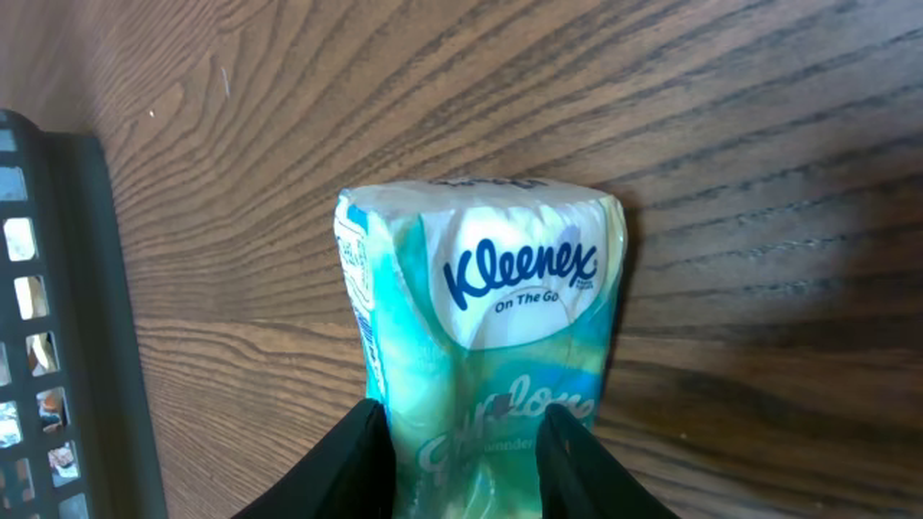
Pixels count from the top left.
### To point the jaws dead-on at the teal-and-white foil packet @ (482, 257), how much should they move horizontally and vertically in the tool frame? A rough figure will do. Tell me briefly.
Go 0 centimetres right and 4 centimetres up.

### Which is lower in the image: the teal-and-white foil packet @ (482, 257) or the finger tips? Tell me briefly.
The finger tips are lower in the image.

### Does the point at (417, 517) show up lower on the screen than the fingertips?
Yes.

